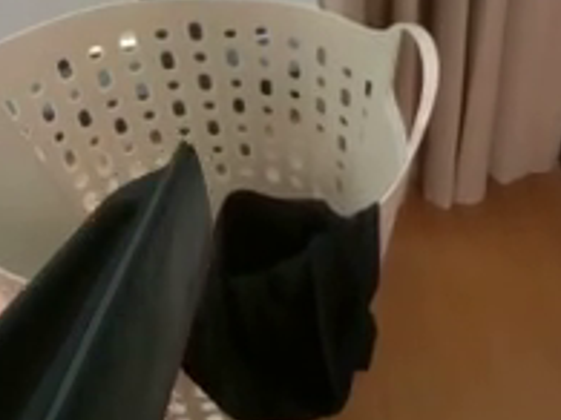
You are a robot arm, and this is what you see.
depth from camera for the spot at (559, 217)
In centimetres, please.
114.2 cm
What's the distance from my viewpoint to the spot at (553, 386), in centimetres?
99.6 cm
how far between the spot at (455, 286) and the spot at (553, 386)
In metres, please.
0.174 m
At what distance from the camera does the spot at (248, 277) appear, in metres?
0.729 m
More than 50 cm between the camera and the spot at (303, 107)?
yes
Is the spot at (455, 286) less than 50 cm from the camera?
no
